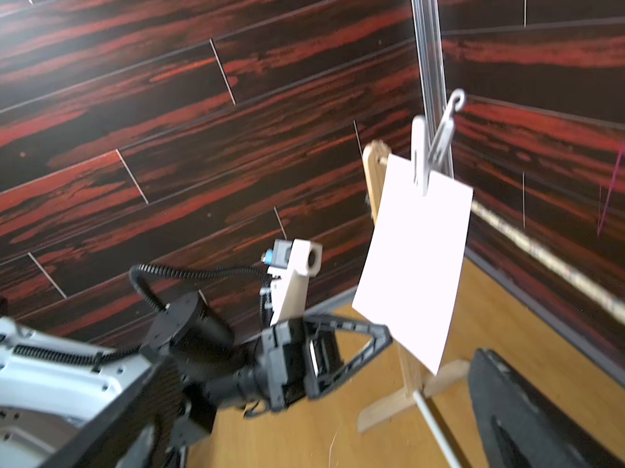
Operator question: is the white clothespin to the gripper's left in this view? (yes/no) -> No
how far ahead of the gripper tips is the white clothespin along its axis
I need it in inches. Leave out the unit. -> 7.0
